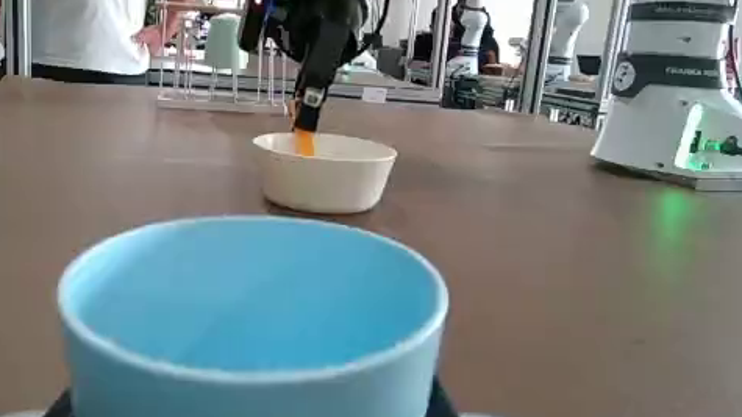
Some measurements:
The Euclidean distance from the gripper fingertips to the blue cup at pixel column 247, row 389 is 0.076 metres.
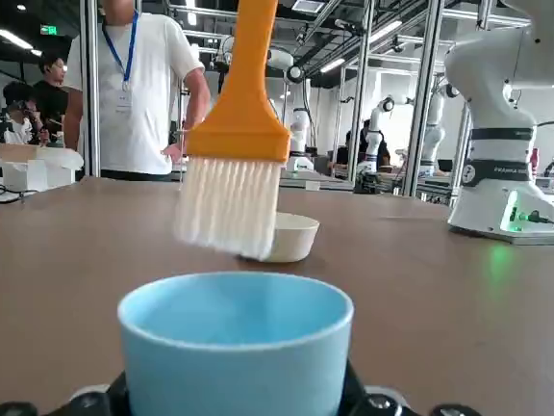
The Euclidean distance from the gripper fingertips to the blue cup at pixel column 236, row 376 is 0.071 metres.
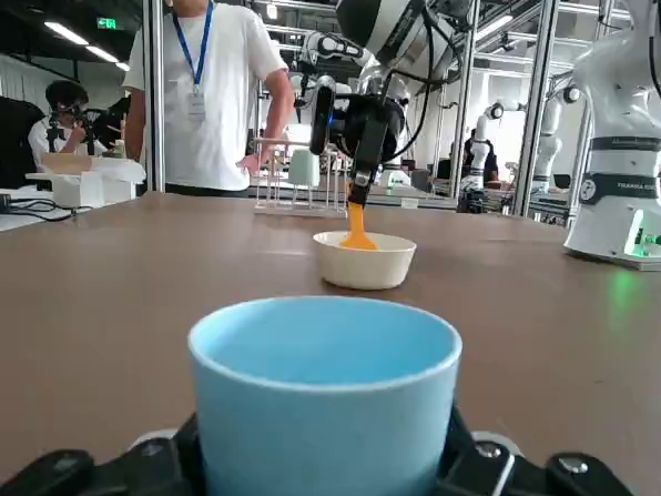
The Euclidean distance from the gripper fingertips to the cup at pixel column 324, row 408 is 0.075 metres.
